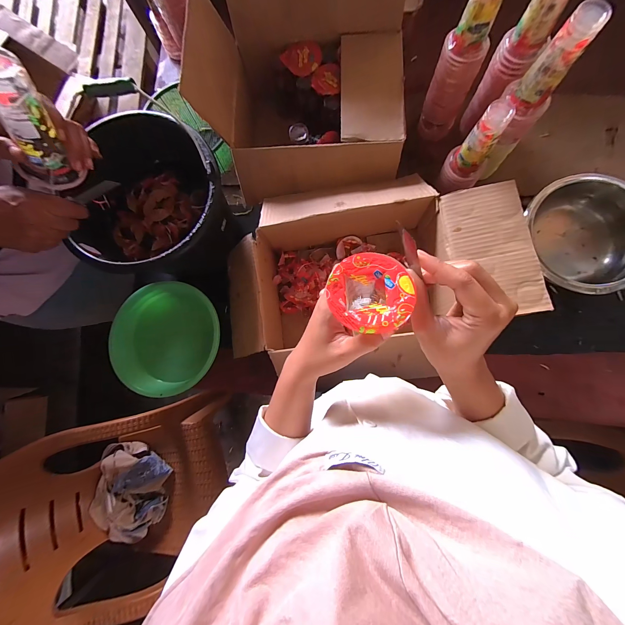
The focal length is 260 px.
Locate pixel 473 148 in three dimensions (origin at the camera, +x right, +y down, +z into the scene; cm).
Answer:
(27.3, -27.8, 44.7)

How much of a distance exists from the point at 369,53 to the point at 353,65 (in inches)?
1.63

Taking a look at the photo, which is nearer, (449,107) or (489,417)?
(489,417)

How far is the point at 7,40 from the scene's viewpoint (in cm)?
121.1

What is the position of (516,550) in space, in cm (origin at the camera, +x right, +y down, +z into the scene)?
(11.3, 13.1, 14.6)

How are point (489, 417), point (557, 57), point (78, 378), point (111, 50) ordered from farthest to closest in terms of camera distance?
point (111, 50)
point (78, 378)
point (557, 57)
point (489, 417)

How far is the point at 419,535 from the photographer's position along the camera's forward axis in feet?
0.49

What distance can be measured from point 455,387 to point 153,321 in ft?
1.97

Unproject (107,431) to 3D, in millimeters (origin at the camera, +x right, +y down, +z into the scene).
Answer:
(-643, 374, 825)

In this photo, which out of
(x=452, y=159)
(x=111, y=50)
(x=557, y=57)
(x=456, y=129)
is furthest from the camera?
(x=111, y=50)

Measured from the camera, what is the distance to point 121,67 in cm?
151.3

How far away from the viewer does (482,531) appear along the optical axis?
0.16 metres

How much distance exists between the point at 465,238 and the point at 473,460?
1.196ft

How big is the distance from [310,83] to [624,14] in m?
0.80

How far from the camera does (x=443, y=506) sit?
16.8cm

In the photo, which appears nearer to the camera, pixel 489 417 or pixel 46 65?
pixel 489 417

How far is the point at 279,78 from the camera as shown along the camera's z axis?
566 mm

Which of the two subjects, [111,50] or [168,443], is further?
[111,50]

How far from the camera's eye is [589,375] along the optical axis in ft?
1.70

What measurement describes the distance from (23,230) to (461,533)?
0.55 metres

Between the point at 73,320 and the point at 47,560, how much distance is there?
32.74 inches

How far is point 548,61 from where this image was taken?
367 mm

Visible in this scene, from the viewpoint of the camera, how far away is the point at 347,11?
498mm
